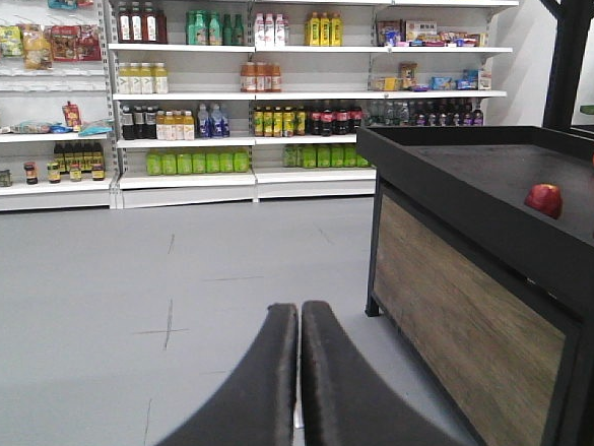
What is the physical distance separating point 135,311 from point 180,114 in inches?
62.71

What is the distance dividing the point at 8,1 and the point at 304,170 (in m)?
2.127

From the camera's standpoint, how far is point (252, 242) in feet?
8.929

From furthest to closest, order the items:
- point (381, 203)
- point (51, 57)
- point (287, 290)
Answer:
point (51, 57) → point (287, 290) → point (381, 203)

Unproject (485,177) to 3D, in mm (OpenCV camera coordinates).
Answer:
(531, -129, 1423)

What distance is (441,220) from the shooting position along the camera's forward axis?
1347mm

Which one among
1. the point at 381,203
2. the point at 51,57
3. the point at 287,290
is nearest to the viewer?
the point at 381,203

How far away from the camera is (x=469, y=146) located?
185.0 cm

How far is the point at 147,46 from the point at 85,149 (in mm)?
828

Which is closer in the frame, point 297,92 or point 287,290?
point 287,290

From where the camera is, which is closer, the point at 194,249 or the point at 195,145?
the point at 194,249

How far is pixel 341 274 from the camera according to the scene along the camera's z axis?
2.353m

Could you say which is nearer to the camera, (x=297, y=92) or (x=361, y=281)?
(x=361, y=281)

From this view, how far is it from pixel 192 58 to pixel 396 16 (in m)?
1.442

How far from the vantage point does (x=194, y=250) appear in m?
2.611

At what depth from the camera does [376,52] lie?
3.435 meters

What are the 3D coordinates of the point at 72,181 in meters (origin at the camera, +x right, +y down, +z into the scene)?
(-1.441, -0.268, 3.238)

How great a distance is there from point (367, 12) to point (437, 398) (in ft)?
9.106

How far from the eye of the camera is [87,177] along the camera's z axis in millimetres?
3301

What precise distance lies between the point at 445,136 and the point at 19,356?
169.1 cm

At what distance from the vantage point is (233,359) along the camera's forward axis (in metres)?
1.727

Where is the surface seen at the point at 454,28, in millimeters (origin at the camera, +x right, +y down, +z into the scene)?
(1132, -1400, 3624)

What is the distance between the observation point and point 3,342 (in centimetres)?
180.8
